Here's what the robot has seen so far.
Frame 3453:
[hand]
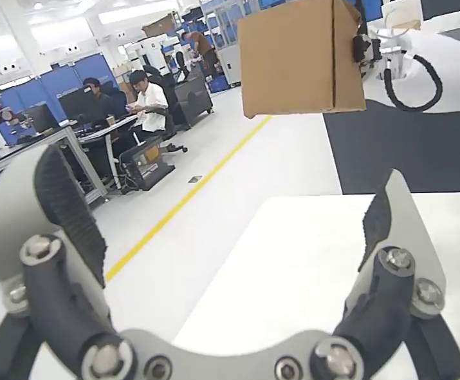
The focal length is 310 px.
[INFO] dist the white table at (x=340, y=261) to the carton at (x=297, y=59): 0.60 metres
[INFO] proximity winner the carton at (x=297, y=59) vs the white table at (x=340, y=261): the carton
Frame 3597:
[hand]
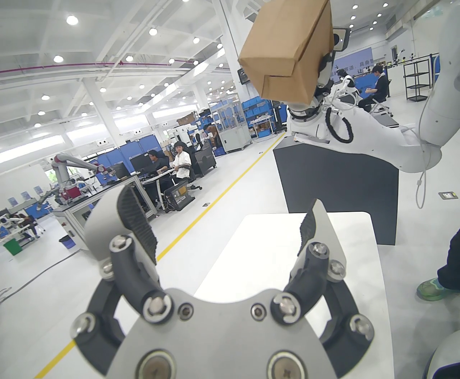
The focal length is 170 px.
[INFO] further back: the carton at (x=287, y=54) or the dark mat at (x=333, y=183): the dark mat
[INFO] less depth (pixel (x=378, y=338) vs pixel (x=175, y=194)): pixel (x=378, y=338)
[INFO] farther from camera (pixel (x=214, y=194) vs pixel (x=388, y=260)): pixel (x=214, y=194)
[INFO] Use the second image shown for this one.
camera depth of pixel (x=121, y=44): 4.11 metres
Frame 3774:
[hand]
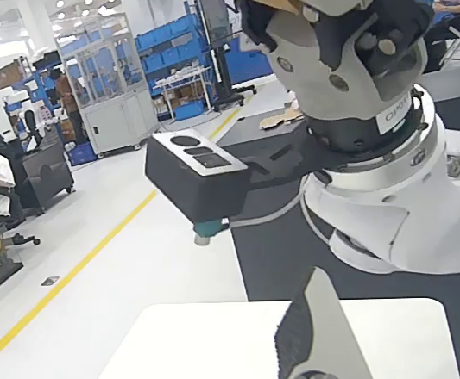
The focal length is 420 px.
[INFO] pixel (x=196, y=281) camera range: 2.32 metres
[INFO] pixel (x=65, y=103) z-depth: 5.58 metres
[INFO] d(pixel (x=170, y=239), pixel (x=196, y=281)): 0.65 metres
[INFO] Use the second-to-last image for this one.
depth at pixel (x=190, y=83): 6.59 metres
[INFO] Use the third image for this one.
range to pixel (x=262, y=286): 1.51 metres
